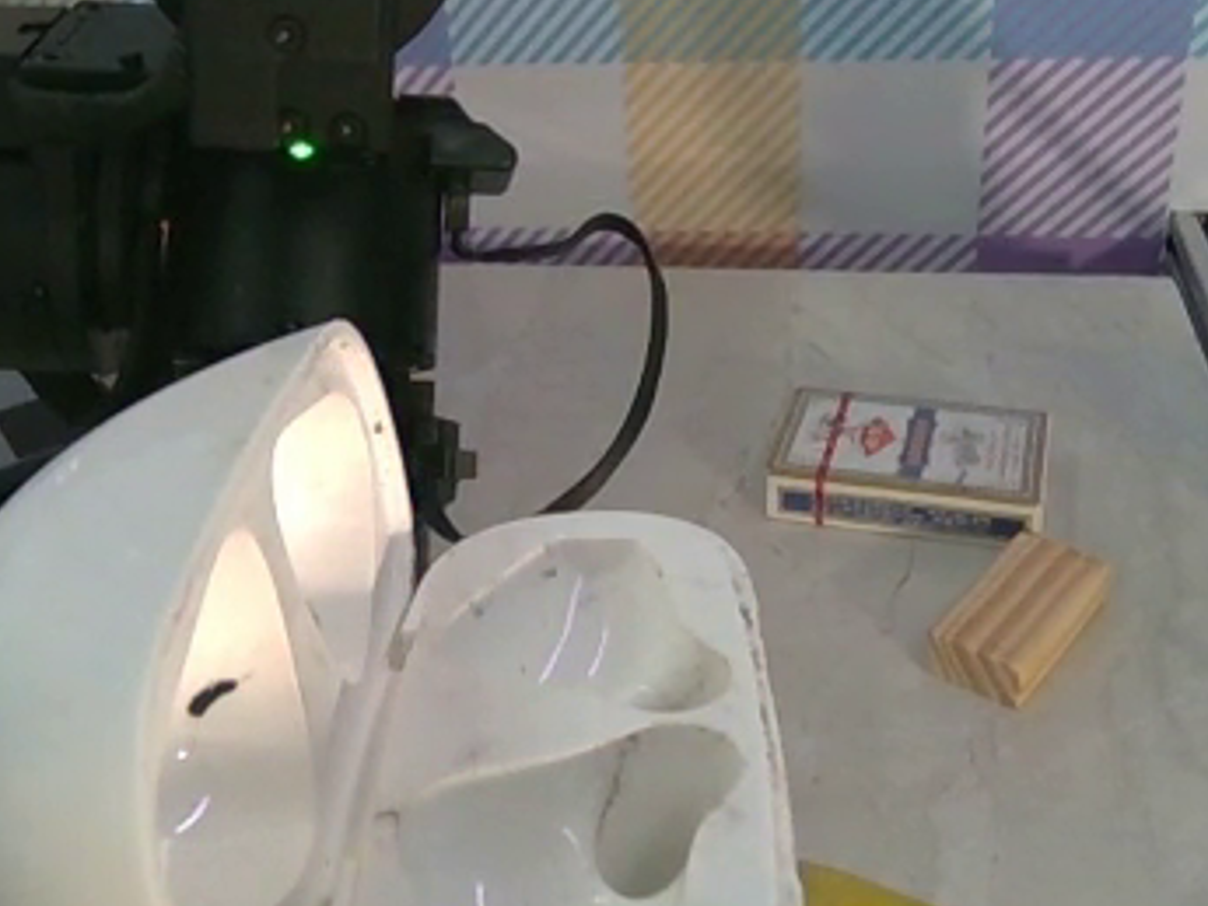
To reach the charging case at column 253, row 774, which is stationary, would the wooden block at column 1038, row 599 move closer to the camera or farther from the camera?
[1] closer [2] farther
Answer: 1
Given the charging case at column 253, row 774, is the wooden block at column 1038, row 599 left or right of it in the image?
[1] left [2] right
Answer: 2
is the wooden block at column 1038, row 599 more than 2 cm across
[1] Yes [2] No
Answer: 1
